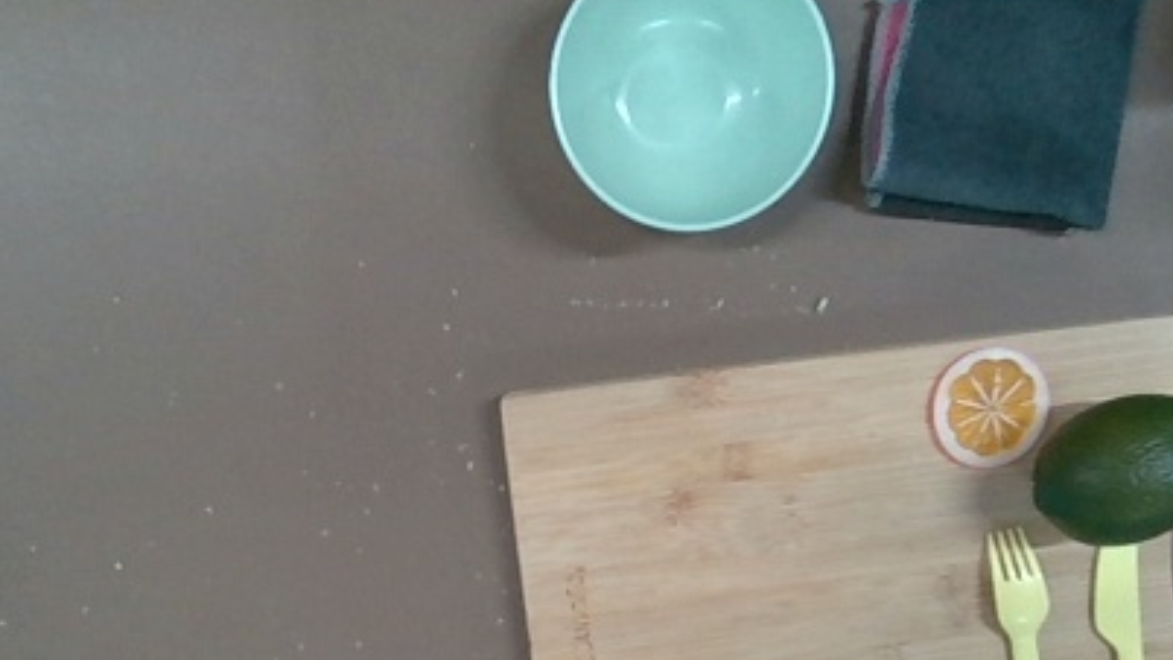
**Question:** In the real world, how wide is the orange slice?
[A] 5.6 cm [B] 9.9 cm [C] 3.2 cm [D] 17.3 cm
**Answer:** [A] 5.6 cm

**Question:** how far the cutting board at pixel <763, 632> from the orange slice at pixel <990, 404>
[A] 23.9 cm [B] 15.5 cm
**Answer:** [B] 15.5 cm

